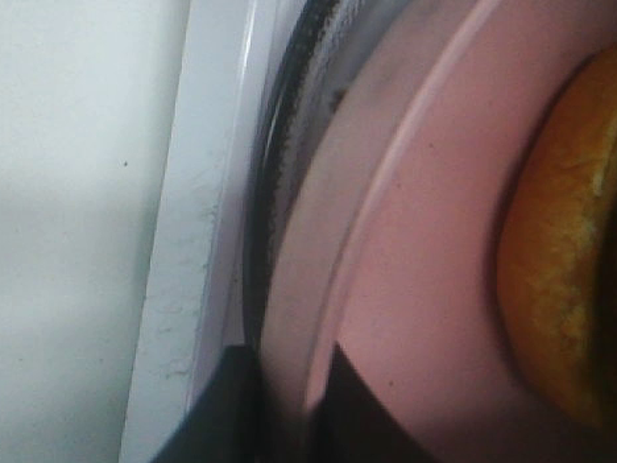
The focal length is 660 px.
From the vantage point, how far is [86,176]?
0.612ft

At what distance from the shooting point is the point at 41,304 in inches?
7.29

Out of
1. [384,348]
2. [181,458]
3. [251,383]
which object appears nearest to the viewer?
[181,458]

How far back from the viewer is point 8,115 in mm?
170

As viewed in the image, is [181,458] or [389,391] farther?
[389,391]

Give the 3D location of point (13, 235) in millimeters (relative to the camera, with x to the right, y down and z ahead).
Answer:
(-81, 1, 177)

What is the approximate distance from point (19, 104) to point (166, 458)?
12.6 centimetres

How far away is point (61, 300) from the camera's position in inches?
7.42

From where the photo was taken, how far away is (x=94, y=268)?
19.3 cm

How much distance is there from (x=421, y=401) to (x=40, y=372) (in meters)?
0.112

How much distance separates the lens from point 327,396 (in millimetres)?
96

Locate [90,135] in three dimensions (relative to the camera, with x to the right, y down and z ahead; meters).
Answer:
(-0.062, -0.028, 0.185)

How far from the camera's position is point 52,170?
180mm

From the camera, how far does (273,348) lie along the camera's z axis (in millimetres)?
104

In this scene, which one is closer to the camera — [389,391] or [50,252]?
[389,391]

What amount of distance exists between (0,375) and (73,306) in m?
0.027
